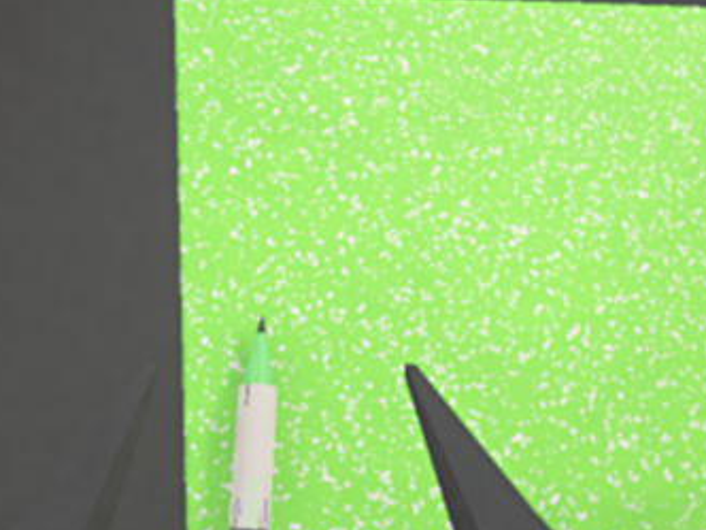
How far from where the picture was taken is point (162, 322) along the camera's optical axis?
1.101m

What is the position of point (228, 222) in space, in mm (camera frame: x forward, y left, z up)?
(316, 64, 22)

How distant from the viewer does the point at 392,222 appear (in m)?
0.337

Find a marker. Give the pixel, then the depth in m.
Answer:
(254, 454), 0.267 m

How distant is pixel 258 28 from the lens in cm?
35.9

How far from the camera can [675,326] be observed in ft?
1.164

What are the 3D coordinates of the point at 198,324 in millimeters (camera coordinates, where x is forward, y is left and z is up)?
(295, 73, -28)

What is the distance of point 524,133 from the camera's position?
1.234 ft

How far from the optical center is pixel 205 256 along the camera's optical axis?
30.7 centimetres

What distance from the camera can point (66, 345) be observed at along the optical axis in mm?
1049

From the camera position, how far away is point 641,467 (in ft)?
1.062
